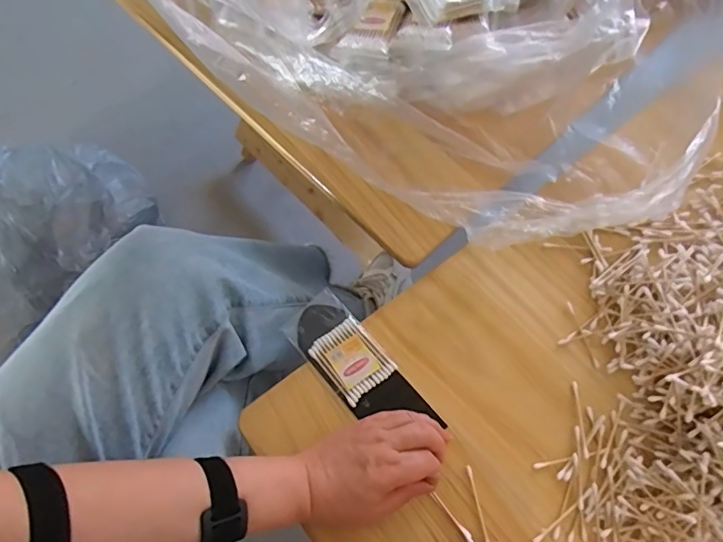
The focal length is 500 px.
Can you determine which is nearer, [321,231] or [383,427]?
[383,427]

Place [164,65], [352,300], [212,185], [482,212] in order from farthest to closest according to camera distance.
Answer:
[164,65]
[212,185]
[352,300]
[482,212]

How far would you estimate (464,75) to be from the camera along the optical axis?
1.809 feet

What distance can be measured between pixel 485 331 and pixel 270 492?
25.5 centimetres

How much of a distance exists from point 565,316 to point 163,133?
4.317 ft

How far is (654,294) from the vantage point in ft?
1.61

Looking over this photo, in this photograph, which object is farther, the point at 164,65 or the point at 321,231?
the point at 164,65

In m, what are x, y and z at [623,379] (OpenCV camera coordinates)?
(0.248, 0.103, 0.475)

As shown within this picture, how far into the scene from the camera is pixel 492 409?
1.572ft

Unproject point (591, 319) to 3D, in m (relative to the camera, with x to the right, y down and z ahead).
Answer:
(0.229, 0.049, 0.499)

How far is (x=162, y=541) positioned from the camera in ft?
1.09

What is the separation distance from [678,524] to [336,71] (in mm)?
538

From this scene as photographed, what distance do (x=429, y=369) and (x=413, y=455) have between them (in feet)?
0.32

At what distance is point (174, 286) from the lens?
44.0 cm

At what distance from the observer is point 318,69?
0.57 m

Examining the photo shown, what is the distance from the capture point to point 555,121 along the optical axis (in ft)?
1.86

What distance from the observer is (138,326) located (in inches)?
16.42

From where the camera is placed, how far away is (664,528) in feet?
1.35

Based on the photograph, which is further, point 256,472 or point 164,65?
point 164,65

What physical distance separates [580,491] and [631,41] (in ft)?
1.47

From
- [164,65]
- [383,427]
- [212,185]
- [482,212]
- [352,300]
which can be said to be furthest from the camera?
[164,65]

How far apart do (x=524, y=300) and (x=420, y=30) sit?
0.30 m

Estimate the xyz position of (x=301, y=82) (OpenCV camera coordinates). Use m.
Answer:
(-0.071, -0.221, 0.585)
